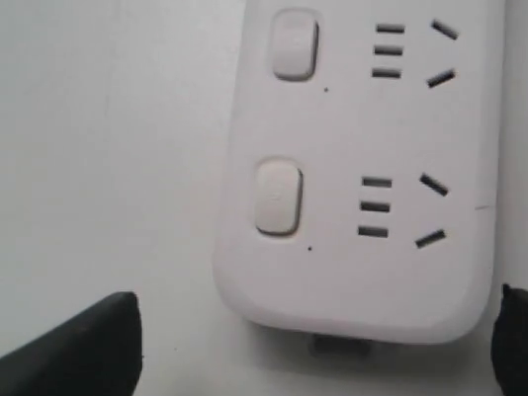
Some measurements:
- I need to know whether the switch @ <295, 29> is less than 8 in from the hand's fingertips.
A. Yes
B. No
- A
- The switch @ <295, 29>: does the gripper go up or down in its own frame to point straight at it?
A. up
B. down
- A
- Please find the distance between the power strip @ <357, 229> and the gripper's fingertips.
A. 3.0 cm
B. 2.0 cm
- A
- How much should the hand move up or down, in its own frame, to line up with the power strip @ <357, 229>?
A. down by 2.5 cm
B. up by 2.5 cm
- B
